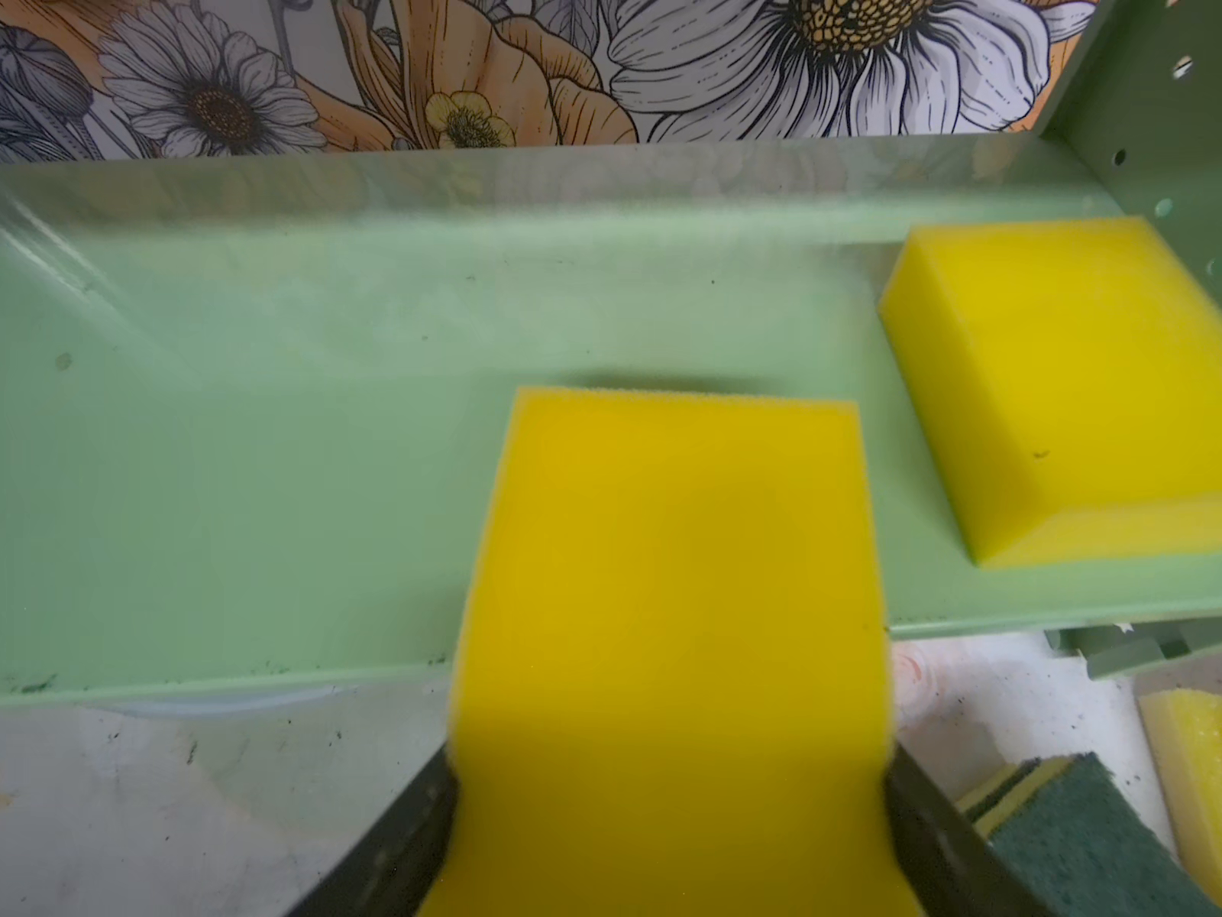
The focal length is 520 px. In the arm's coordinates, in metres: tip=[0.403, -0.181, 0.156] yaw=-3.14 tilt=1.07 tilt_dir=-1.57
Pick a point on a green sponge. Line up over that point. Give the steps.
Green sponge: at (1054, 816)
Going straight down, the gripper lands at: (667, 740)
Error right in the picture ≈ 0.125 m
Error up in the picture ≈ -0.010 m
Picture right, in the arm's axes = (cos(yaw), sin(yaw)) = (cos(-3.14), sin(-3.14)) = (-1.000, -0.002)
Picture up, in the arm's axes = (-sin(yaw), cos(yaw)) = (0.002, -1.000)
Move = error right · picture right + error up · picture up = 0.125 · (-1.000, -0.002) + (-0.010) · (0.002, -1.000) = (-0.125, 0.010) m
Goal = tip + move = (0.403, -0.181) + (-0.125, 0.010) = (0.278, -0.171) m
Distance to move = √((-0.125)² + 0.010²) = 0.125 m
Lined up before the move (within 0.02 m)? 0.125 ≥ 0.02, so no
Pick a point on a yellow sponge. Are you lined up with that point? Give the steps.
Yellow sponge: at (1120, 434)
Going straight down, the gripper lands at: (667, 740)
Error right in the picture ≈ 0.098 m
Error up in the picture ≈ 0.052 m
Picture right, in the arm's axes = (cos(yaw), sin(yaw)) = (cos(-3.14), sin(-3.14)) = (-1.000, -0.002)
Picture up, in the arm's axes = (-sin(yaw), cos(yaw)) = (0.002, -1.000)
Move = error right · picture right + error up · picture up = 0.098 · (-1.000, -0.002) + 0.052 · (0.002, -1.000) = (-0.098, -0.052) m
Goal = tip + move = (0.403, -0.181) + (-0.098, -0.052) = (0.305, -0.233) m
Distance to move = √((-0.098)² + (-0.052)²) = 0.111 m
Lined up (within 0.02 m)? 0.111 ≥ 0.02, so no
